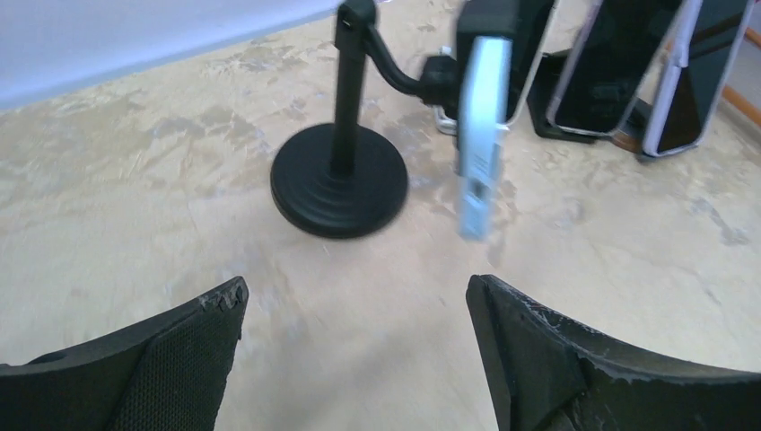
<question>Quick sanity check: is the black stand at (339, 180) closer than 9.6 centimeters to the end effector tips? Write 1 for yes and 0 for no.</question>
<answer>0</answer>
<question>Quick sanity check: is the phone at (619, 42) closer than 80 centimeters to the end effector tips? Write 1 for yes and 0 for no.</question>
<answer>1</answer>
